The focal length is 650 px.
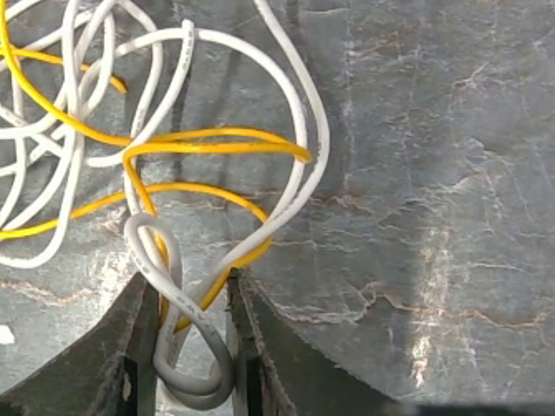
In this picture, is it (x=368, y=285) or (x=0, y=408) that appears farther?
(x=368, y=285)

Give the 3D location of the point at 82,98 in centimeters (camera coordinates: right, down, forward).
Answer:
(-5.5, -3.1, 17.7)

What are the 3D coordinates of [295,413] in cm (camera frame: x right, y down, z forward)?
(0.2, 2.3, 7.3)

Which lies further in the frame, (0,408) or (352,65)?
(352,65)

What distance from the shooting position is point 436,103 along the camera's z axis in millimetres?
171

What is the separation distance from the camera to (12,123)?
185 millimetres

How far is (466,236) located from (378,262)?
0.023 meters

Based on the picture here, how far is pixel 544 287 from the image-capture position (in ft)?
0.558

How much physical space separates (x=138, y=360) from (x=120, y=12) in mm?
118

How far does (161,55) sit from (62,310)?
0.262 feet

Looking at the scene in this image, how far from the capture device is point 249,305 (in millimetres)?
121

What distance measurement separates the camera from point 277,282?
0.178 m

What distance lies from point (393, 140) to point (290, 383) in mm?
100

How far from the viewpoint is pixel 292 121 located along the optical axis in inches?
6.89

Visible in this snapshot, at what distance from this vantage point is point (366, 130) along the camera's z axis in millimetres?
173

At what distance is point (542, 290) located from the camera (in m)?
0.170

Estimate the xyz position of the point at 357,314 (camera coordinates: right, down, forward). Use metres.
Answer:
(0.021, 0.028, 0.176)

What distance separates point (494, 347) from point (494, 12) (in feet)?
0.277

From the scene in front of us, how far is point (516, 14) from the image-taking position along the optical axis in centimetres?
16.7

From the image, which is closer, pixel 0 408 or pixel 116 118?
pixel 0 408

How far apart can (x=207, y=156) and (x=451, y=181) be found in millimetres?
64
